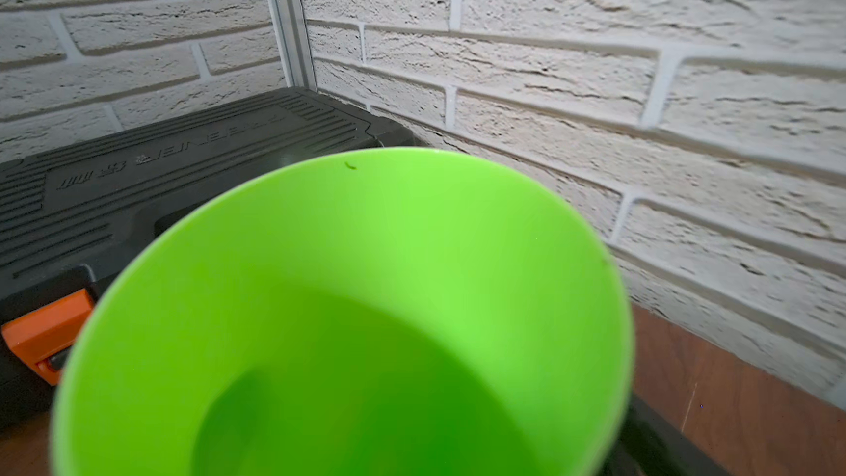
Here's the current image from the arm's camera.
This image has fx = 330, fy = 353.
How far away is the black tool case at [60, 213] from the hand's fingertips?

Close to 321 millimetres.

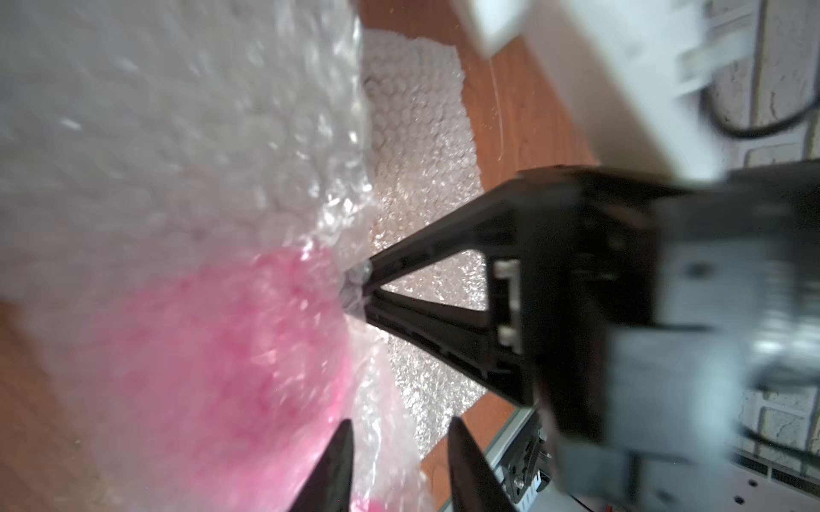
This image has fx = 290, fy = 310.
How far away is the bubble wrap at [428, 180] from the hand's fingertips?

Close to 163 millimetres.

